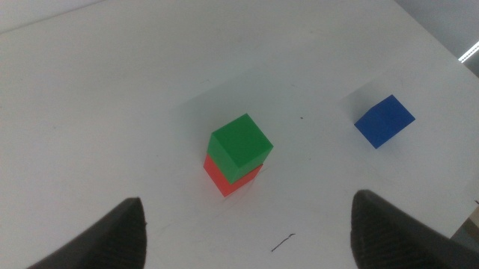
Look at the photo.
For the fingertips to be even with the blue cube @ column 386, row 119, the arm must advance thirty-six centimetres.
The straight-line distance between the gripper tips and the green cube @ column 240, row 146 is twenty-four centimetres.
With respect to the gripper tips, the lateral displacement of the blue cube @ column 386, row 119 is twenty-one centimetres to the right.
